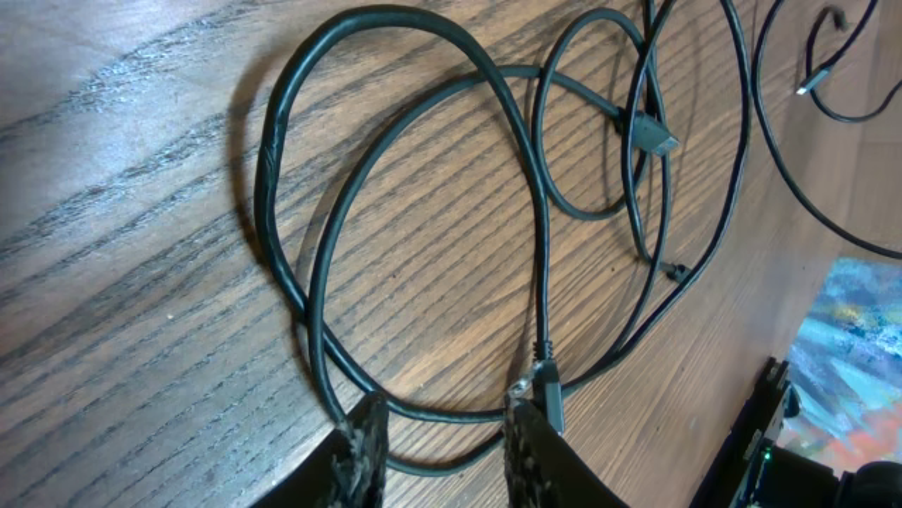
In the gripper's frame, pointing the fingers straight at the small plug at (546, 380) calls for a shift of 1.5 inches to the right and 2.2 inches down.
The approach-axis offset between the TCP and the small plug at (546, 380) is 3.0 inches.
